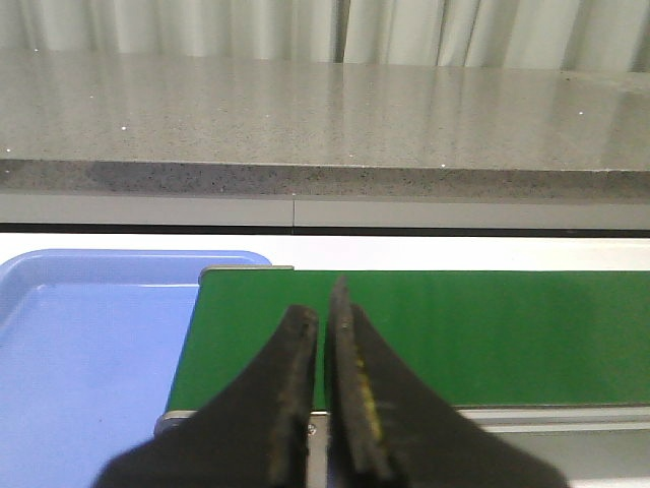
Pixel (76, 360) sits 16in from the camera.
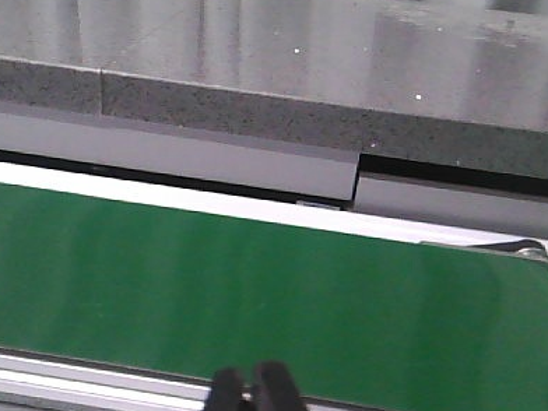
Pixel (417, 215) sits 24in from the camera.
